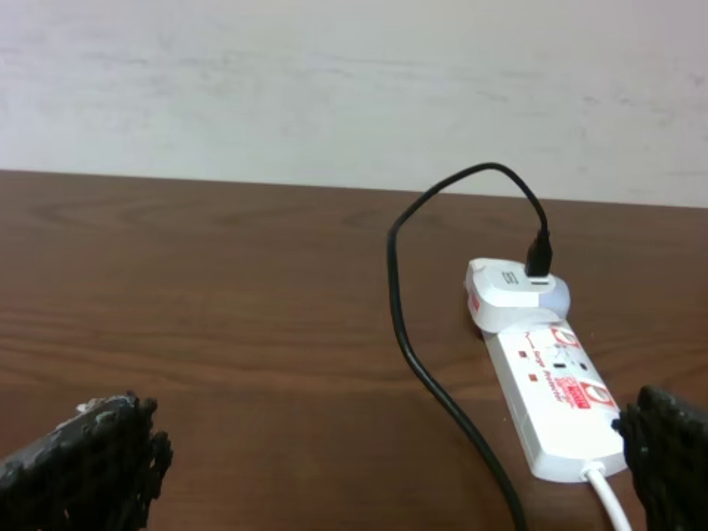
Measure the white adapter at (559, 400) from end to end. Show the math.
Actual span ≈ 15.5 cm
Edges: (506, 262), (590, 479)
Span in the image = √((590 − 506)² + (479 − 262)²) = 233 px
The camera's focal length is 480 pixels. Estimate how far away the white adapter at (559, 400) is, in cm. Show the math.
Depth = focal length × actual span / span in the image = 480 × 15.5 / 233 = 31.9 cm
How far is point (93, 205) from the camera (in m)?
0.531
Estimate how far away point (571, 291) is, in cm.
44.8
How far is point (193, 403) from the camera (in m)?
0.305
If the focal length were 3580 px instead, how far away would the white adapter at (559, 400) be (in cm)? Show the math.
Depth = focal length × actual span / span in the image = 3580 × 15.5 / 233 = 238.2 cm
